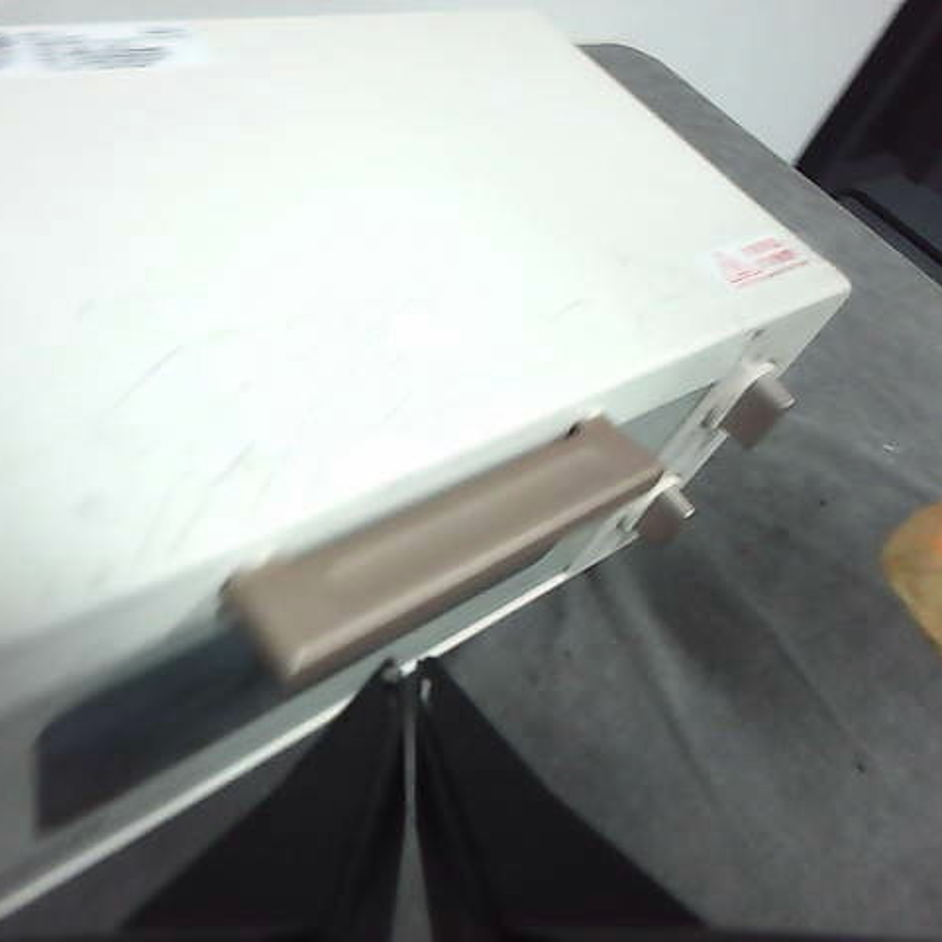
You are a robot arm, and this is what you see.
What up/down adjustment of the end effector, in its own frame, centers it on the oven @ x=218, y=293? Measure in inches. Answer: 1.3 inches up.
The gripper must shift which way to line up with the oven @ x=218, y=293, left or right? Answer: Left.
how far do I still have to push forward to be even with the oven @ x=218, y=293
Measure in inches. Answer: 4.9 inches.
